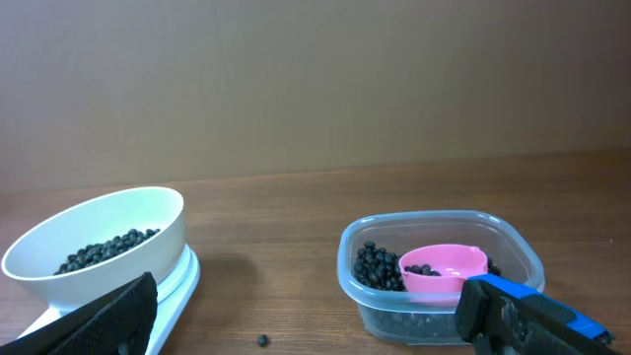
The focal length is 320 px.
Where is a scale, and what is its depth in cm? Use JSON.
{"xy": [175, 287], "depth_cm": 34.0}
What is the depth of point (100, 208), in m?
0.396
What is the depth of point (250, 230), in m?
0.477
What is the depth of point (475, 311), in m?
0.089
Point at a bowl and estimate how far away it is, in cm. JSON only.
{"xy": [141, 208], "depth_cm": 41.0}
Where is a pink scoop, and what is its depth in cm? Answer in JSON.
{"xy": [458, 260], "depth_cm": 30.3}
